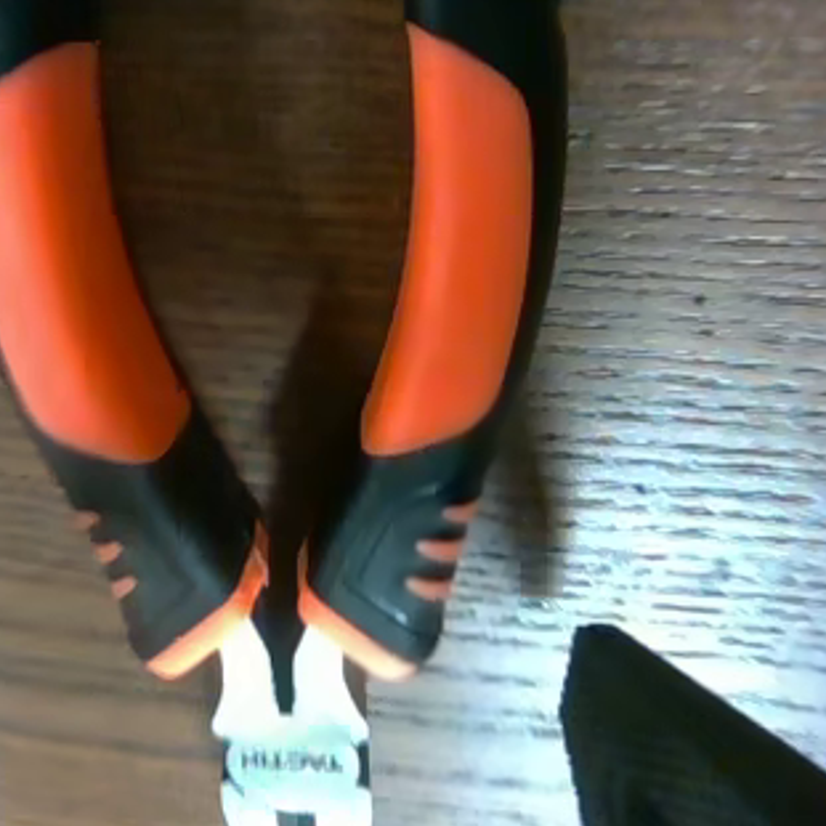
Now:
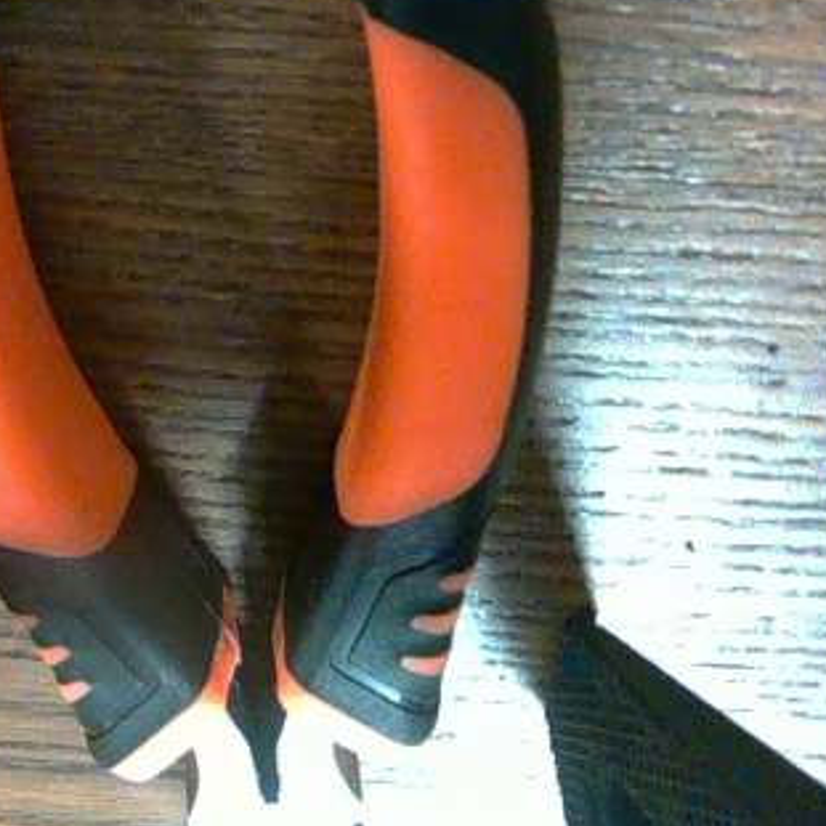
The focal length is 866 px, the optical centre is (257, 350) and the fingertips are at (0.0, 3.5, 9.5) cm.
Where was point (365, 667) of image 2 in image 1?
[374, 587]
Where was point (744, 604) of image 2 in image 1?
[698, 547]
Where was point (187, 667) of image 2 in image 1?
[220, 572]
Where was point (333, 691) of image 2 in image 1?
[346, 607]
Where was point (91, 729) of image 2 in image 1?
[133, 623]
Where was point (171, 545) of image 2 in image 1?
[212, 471]
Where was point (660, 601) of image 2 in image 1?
[617, 541]
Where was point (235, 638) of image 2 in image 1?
[255, 555]
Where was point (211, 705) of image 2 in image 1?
[237, 612]
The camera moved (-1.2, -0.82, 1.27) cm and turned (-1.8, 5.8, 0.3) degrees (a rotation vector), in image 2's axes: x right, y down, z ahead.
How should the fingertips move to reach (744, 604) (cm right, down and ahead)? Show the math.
In image 1: (698, 547)
Lens distortion: small
With the camera's turn undone = (698, 547) rotated by (1.8, -5.8, -0.3) degrees = (591, 509)
Shift in x = 591 - 744 = -153 px
Pixels from centre = 591 - 257 = 334 px
Depth = (focal length × move right - pixels from centre × move ahead) / shift = (866 × (-1.2) - 334 × 1.27) / (-153) = (-1039.2 - 424.18) / (-153) = -1463.38 / (-153) = 9.6 cm
Right of the camera = (x - centre x) × depth / focal length = (744 - 257) × 9.6 / 866 = 5.4 cm
Down from the camera = (y - centre y) × depth / focal length = (604 - 350) × 9.6 / 866 = 2.8 cm
From the fingertips = (right, down, depth) - fingertips = (5.4, 2.8, 9.6) - (0.0, 3.5, 9.5) = (5.4, -0.7, 0.1) cm
Between the fingers? no
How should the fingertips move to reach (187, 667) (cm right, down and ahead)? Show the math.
In image 1: (220, 572)
Lens distortion: small
With the camera's turn undone = (220, 572) rotated by (1.8, -5.8, -0.3) degrees = (133, 546)
Shift in y = 546 - 667 = -121 px
Pixels from centre = 546 - 350 = 196 px
Depth = (focal length × move down - pixels from centre × move ahead) / shift = (866 × (-0.82) - 196 × 1.27) / (-121) = (-710.12 - 248.92) / (-121) = -959.04 / (-121) = 7.9 cm
Right of the camera = (x - centre x) × depth / focal length = (187 - 257) × 7.9 / 866 = -0.6 cm
Down from the camera = (y - centre y) × depth / focal length = (667 - 350) × 7.9 / 866 = 2.9 cm
From the fingertips = (right, down, depth) - fingertips = (-0.6, 2.9, 7.9) - (0.0, 3.5, 9.5) = (-0.6, -0.6, -1.6) cm
Between the fingers? maybe
